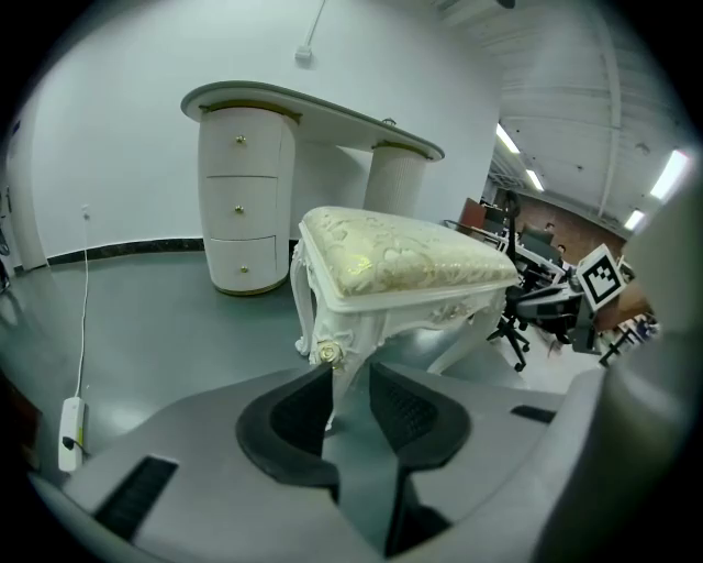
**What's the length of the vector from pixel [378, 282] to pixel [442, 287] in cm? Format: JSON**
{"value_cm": 7.4}

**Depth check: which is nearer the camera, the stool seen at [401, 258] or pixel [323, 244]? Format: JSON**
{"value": "stool seen at [401, 258]"}

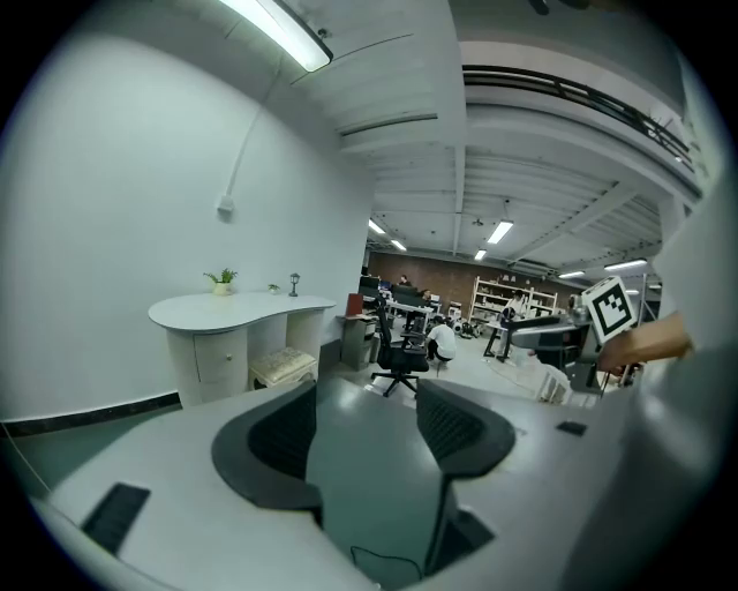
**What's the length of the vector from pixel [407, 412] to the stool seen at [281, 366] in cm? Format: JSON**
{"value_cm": 105.5}

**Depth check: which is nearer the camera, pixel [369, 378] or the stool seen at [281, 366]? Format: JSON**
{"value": "stool seen at [281, 366]"}

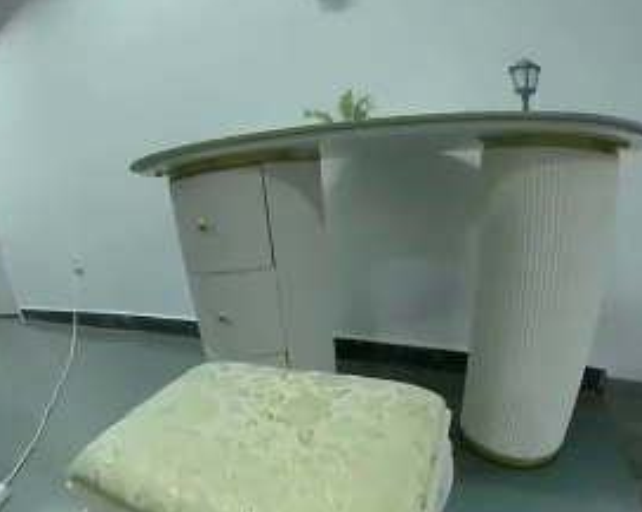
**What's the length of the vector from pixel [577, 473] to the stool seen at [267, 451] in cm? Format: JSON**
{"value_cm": 83.9}

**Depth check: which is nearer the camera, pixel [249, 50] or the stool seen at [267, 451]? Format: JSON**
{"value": "stool seen at [267, 451]"}

